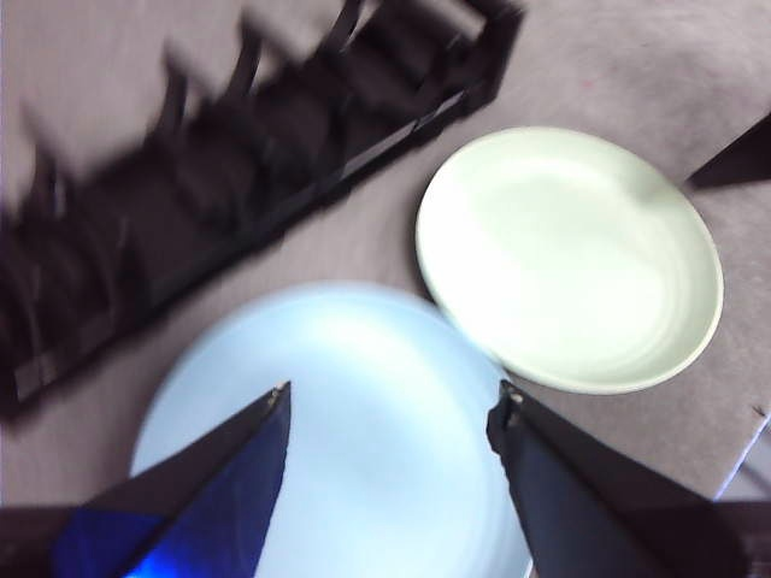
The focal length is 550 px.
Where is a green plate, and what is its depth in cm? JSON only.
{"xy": [563, 253], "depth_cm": 37.8}
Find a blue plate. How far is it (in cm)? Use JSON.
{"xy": [394, 490], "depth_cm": 29.1}
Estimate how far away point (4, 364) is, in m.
0.276
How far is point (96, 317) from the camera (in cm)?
29.1
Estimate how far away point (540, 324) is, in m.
0.352
